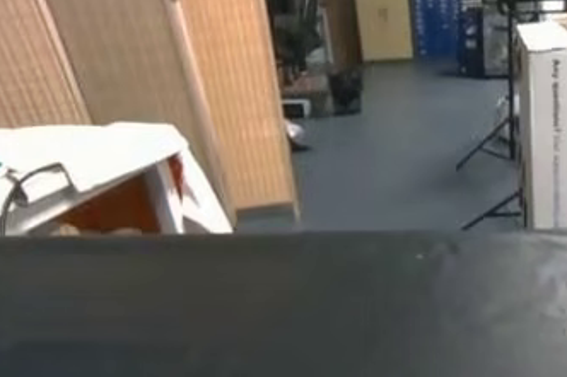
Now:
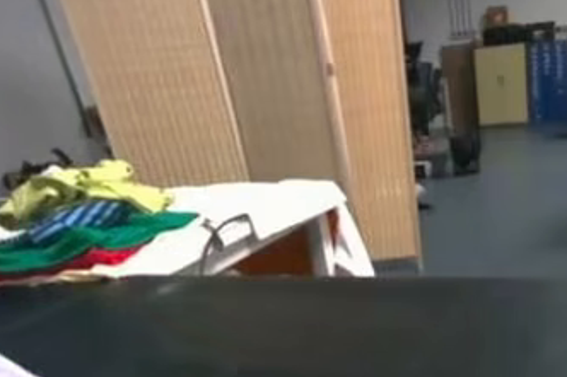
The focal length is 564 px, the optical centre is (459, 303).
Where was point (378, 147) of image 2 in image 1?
[239, 84]
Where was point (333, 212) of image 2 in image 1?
[175, 159]
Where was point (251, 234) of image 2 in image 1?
[69, 186]
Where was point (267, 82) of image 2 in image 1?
[98, 6]
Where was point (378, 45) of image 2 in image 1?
out of view
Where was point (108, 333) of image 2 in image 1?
out of view
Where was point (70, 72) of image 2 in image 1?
out of view
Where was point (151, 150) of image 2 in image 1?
out of view
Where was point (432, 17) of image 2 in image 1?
out of view
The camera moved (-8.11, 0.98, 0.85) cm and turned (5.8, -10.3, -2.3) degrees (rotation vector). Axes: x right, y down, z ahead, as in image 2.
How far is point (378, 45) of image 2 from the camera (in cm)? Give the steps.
Match in image 1: out of view, so can't triangulate
Depth: about 238.6 cm
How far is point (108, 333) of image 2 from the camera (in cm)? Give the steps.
Match in image 1: out of view, so can't triangulate
Depth: about 60.2 cm
